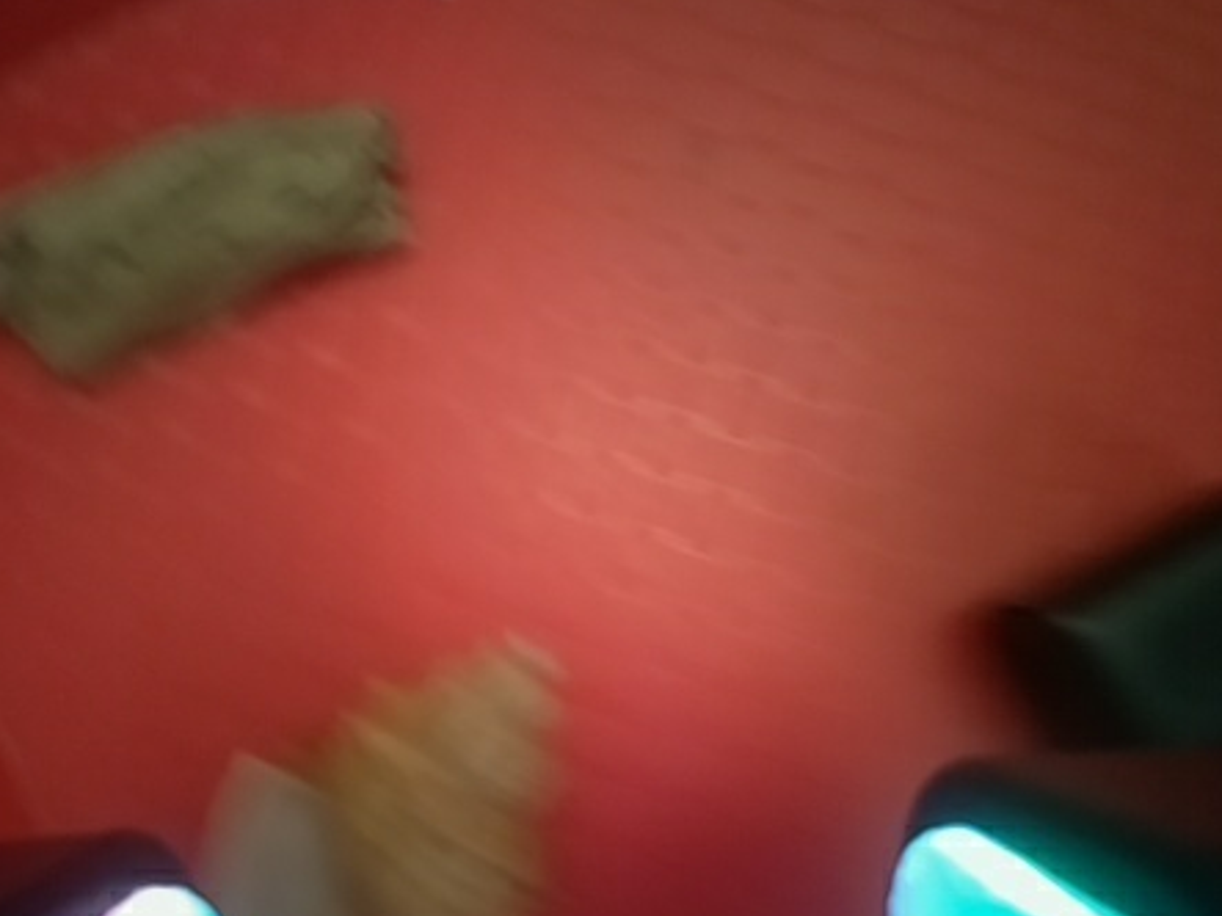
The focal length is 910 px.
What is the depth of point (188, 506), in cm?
12.7
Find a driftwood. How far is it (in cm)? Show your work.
Pixel: (180, 235)
Edge pixels: (143, 144), (210, 319)
Apparent size = sqrt((210 - 143)**2 + (319 - 144)**2) = 187 px
Actual size ~ 2.4 cm
Depth = focal length * actual size / apparent size = 910 * 2.4 / 187 = 11.7 cm
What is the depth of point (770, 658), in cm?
12.5
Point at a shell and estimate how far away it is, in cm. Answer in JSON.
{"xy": [428, 793], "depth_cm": 9.8}
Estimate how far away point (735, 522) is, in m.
0.13
